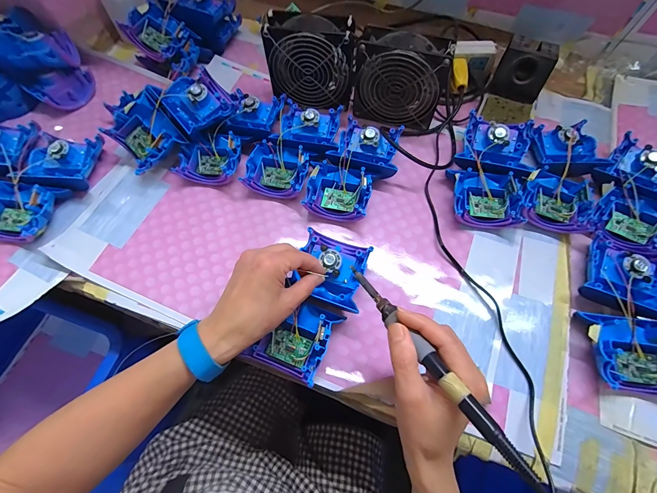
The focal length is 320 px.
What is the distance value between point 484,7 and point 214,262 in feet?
1.905

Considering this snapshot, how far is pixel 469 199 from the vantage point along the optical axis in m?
0.412

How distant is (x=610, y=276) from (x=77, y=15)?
0.842 meters

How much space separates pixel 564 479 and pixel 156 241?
0.522 metres

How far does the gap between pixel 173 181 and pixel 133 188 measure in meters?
0.053

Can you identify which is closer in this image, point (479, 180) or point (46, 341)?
point (479, 180)

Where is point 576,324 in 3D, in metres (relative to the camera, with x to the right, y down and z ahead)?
(0.287, 0.091, 0.369)

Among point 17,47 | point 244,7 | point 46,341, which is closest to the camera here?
point 17,47

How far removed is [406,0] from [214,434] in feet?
2.578

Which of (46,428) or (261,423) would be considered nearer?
(46,428)

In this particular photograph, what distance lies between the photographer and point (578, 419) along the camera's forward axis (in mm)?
327

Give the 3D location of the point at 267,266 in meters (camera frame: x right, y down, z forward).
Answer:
(-0.054, 0.018, 0.285)

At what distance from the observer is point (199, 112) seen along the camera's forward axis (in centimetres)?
43.4

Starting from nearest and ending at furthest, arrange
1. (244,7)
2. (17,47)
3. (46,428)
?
(46,428) → (17,47) → (244,7)

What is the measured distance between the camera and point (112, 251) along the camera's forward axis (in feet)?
1.329

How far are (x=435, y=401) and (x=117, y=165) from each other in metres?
0.506

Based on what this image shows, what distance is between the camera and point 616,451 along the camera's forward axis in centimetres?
31.9

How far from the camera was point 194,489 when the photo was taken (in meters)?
0.395

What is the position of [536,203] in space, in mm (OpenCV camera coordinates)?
(263, -54, 403)

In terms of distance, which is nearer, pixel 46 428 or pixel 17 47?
pixel 46 428

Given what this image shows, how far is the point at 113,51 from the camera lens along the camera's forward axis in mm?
573

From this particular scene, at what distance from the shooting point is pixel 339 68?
0.445m

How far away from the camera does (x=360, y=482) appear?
454 millimetres
